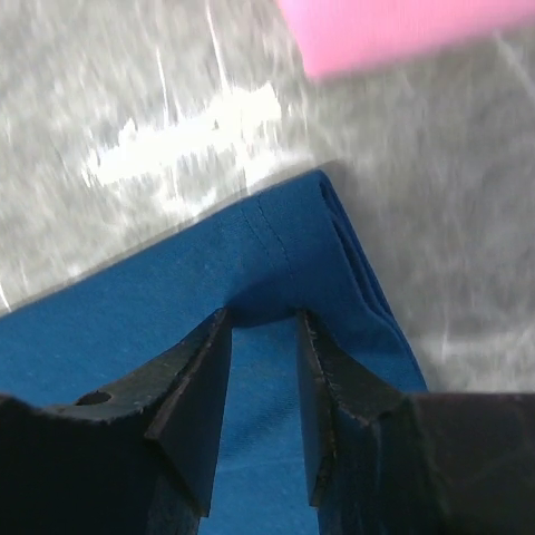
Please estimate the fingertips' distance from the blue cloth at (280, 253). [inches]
Estimated at 1.0 inches.
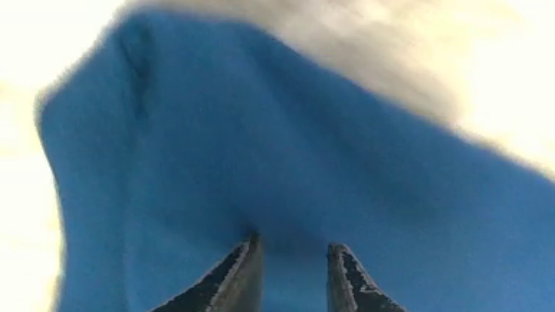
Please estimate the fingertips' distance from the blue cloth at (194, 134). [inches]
Estimated at 1.6 inches.
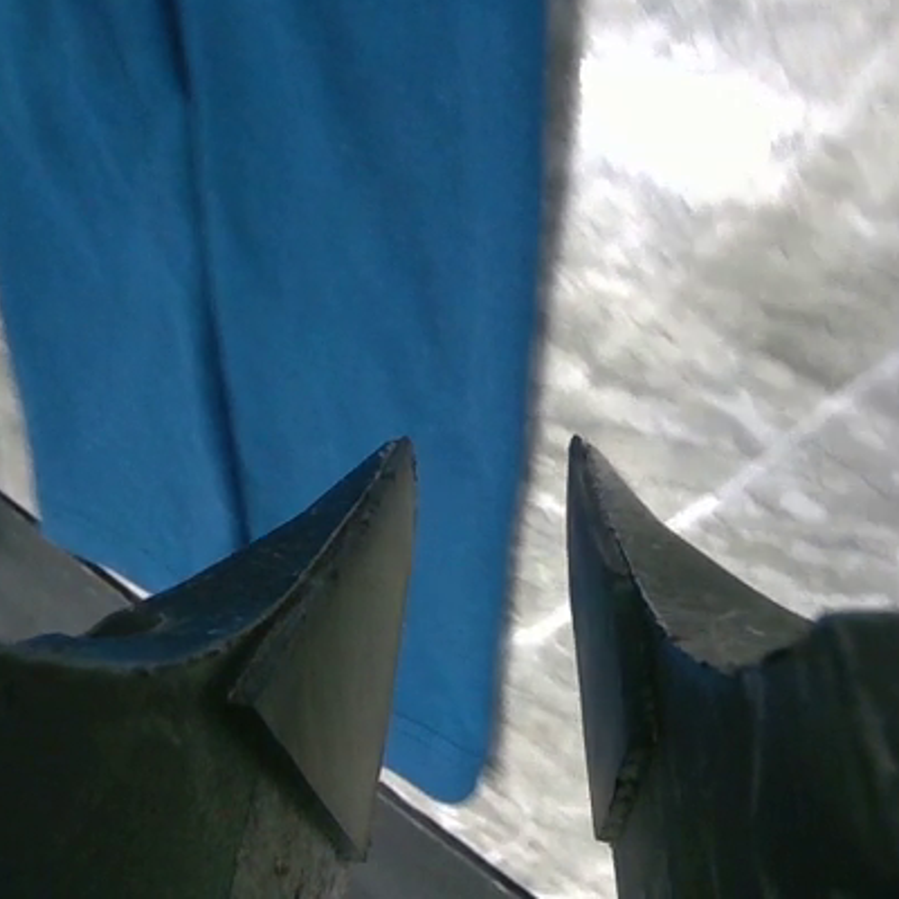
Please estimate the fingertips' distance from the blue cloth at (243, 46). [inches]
Estimated at 4.8 inches.
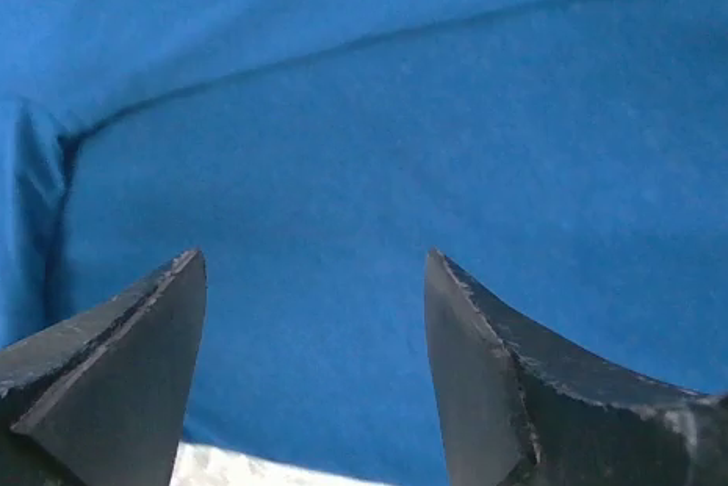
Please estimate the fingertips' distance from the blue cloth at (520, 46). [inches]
Estimated at 6.1 inches.
